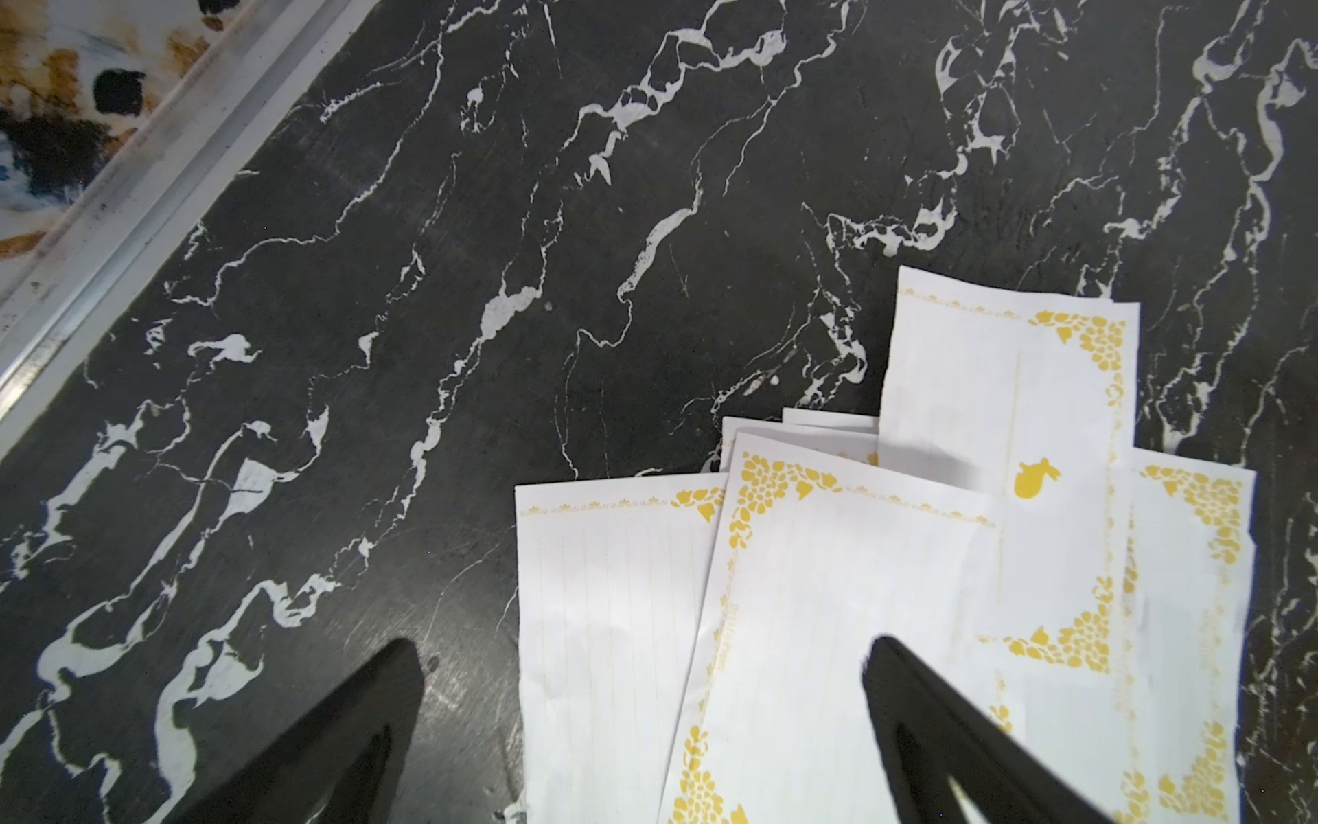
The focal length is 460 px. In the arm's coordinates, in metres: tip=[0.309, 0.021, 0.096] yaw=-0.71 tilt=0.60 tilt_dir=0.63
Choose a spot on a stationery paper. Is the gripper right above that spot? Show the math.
Stationery paper: at (615, 542)
Spot straight below the gripper: (612, 567)
Error right in the picture ~ 0.001 m
Error up in the picture ~ 0.008 m
Picture right, in the arm's axes = (cos(yaw), sin(yaw)) = (cos(-0.71), sin(-0.71)) = (0.758, -0.652)
Picture up, in the arm's axes = (-sin(yaw), cos(yaw)) = (0.652, 0.758)
Move = error right * picture right + error up * picture up = 0.001 * (0.758, -0.652) + 0.008 * (0.652, 0.758) = (0.006, 0.005) m
Goal = tip + move = (0.309, 0.021) + (0.006, 0.005) = (0.315, 0.026) m
Distance to move = sqrt(0.006**2 + 0.005**2) = 0.008 m
Lined up (within 0.02 m)? 0.008 < 0.02, so yes
